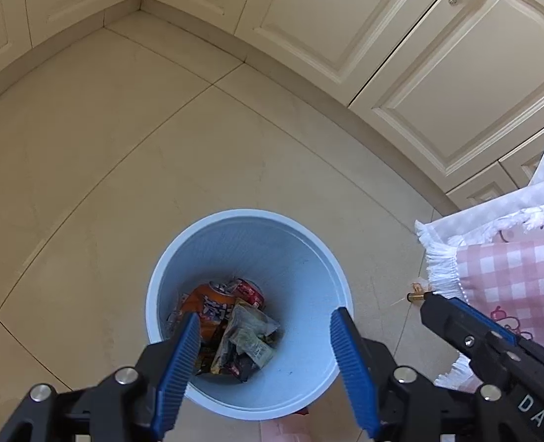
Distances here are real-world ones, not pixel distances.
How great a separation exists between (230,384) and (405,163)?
2.598ft

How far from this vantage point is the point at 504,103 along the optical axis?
54.6 cm

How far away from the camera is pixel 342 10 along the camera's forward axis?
1.977 ft

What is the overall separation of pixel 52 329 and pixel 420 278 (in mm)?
907

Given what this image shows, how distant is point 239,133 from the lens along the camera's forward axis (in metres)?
0.751

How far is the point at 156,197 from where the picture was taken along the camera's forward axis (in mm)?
605

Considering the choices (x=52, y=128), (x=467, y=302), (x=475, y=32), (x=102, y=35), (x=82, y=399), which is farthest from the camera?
(x=102, y=35)

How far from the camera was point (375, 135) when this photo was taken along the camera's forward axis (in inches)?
33.95

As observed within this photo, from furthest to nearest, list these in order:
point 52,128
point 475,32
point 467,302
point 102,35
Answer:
point 102,35, point 52,128, point 475,32, point 467,302

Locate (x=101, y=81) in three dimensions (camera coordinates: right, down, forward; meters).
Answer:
(-0.456, -0.388, 0.670)

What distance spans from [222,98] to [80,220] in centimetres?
49.0

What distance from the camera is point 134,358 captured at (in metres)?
0.463

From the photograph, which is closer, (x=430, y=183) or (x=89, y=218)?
(x=89, y=218)

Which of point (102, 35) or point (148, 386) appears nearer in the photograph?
point (148, 386)

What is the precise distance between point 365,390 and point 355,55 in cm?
79.8

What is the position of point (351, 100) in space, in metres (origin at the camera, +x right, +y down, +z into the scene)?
(0.223, -0.341, 0.792)

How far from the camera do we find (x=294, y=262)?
428mm

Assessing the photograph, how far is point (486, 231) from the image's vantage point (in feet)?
0.764

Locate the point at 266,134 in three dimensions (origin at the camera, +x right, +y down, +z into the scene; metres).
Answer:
(-0.014, -0.229, 0.783)

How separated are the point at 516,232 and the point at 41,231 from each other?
730mm

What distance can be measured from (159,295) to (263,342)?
0.241 metres

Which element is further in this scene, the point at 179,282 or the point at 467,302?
the point at 179,282

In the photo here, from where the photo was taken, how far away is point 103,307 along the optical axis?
47.8 cm
